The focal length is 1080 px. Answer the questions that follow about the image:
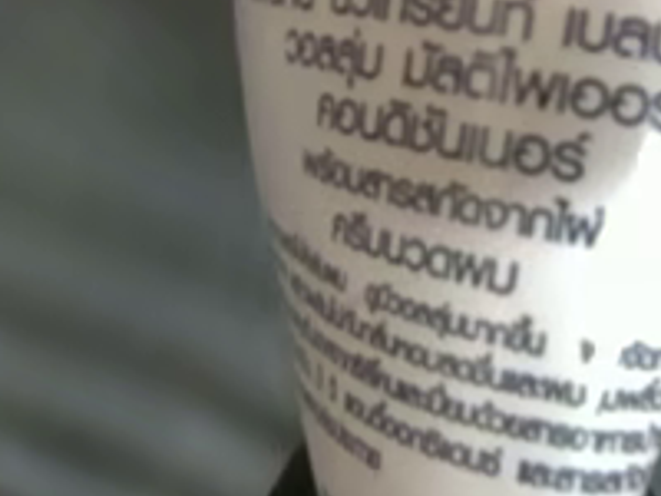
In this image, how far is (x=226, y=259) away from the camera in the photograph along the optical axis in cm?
13.0

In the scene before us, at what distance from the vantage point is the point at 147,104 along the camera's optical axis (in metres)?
0.124

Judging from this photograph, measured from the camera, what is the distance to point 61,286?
137mm

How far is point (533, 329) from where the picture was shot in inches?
2.51

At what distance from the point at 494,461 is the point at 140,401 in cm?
8.3

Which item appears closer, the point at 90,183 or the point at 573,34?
the point at 573,34

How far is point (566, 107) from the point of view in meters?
0.060

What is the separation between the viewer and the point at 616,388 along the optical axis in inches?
2.57

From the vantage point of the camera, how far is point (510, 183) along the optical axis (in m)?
0.062

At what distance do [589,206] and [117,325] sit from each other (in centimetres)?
8.7

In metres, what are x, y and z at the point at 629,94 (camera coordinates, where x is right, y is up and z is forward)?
(0.017, 0.009, 0.059)

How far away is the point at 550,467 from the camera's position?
0.216 ft

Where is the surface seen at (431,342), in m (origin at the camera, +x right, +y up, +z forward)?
(0.006, -0.006, 0.065)

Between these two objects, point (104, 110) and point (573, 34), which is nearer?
point (573, 34)

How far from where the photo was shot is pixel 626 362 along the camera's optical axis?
0.213ft

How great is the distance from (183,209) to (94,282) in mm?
16

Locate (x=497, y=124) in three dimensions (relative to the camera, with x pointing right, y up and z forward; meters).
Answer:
(0.010, 0.007, 0.061)

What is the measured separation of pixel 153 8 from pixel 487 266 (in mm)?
70
